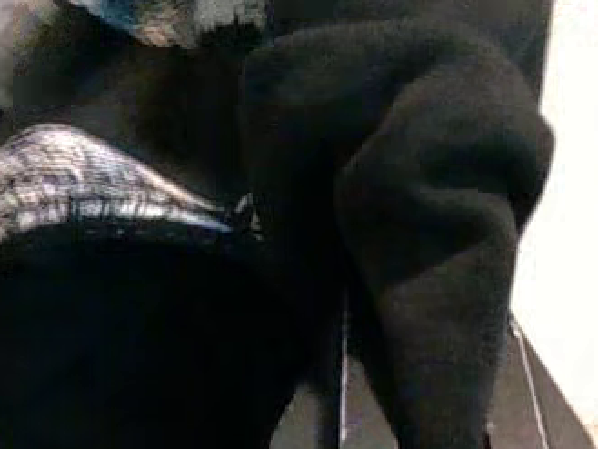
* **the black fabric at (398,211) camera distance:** 7.5 centimeters
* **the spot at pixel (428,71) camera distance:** 8.1 centimeters
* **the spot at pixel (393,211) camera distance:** 7.5 centimeters
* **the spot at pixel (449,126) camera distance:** 7.6 centimeters
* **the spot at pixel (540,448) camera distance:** 6.8 centimeters
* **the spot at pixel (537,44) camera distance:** 10.1 centimeters
